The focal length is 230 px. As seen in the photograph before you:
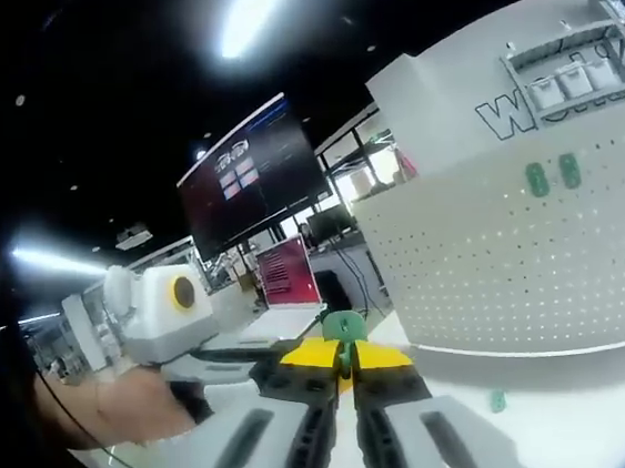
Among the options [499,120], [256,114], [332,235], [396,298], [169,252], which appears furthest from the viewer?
[169,252]

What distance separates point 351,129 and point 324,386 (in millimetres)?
4542

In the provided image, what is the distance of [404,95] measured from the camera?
235.8cm

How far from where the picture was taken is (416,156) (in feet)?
8.370

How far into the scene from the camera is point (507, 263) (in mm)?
252

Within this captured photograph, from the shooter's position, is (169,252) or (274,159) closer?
(274,159)

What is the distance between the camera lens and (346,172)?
4635 mm

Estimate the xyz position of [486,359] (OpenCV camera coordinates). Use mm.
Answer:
(326, 250, 312)

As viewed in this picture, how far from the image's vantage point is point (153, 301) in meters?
0.125

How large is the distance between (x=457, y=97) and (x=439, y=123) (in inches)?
16.78

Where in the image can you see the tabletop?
(595, 425)

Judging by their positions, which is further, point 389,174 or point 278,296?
point 389,174

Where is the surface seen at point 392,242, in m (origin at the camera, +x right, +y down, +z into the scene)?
(0.150, 0.016, 0.425)

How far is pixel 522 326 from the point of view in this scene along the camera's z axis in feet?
0.816

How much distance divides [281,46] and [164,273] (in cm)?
235.9

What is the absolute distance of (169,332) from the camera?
12.6 cm

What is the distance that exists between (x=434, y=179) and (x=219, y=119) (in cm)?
285.1

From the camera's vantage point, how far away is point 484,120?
1844mm
